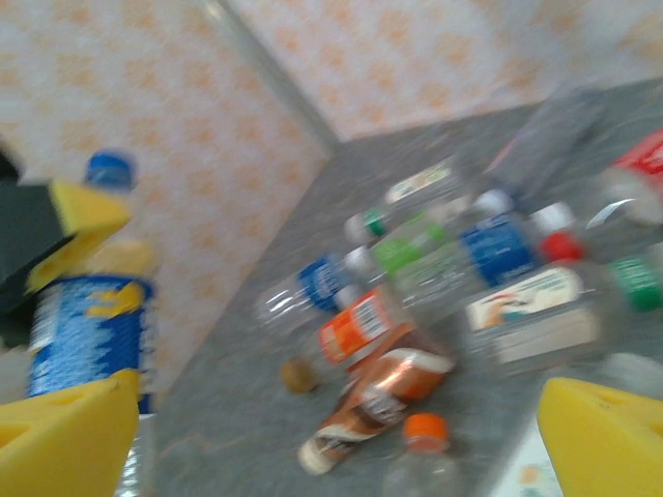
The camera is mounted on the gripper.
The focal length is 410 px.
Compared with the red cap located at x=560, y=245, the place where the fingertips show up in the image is lower.
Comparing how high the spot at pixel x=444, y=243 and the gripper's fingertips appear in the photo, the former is higher.
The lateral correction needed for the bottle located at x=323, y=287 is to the left.
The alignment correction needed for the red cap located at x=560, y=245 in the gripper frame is 182 mm right and 71 mm down.
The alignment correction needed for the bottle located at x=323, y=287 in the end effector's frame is 15 mm left and 184 mm down.
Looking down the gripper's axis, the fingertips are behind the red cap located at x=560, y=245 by 225 mm.
